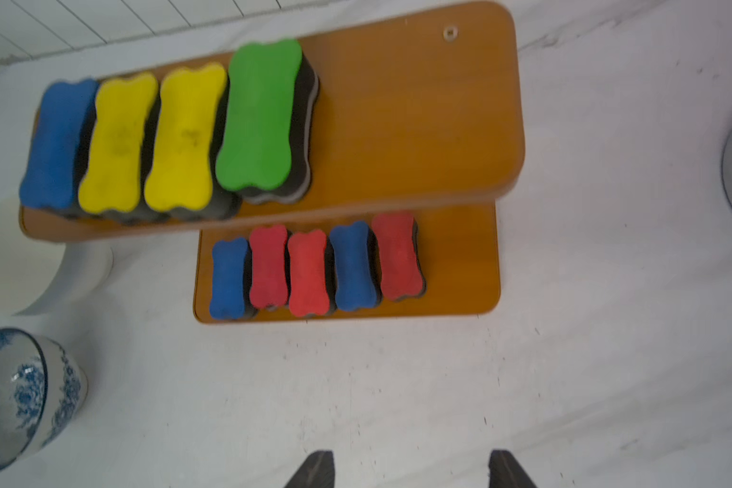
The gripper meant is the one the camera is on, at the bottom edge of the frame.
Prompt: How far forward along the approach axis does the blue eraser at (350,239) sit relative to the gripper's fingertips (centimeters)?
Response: Around 20.1 cm

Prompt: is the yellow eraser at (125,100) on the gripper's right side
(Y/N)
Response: N

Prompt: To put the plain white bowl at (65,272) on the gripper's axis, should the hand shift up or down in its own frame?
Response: Down

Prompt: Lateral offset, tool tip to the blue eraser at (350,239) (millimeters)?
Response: Left by 53 mm

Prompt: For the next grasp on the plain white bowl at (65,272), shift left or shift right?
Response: Left

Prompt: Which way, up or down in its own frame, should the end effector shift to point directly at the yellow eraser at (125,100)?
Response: Up

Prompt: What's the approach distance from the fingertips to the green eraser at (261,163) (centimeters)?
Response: Around 9.2 cm

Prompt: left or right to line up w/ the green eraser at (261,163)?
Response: Left

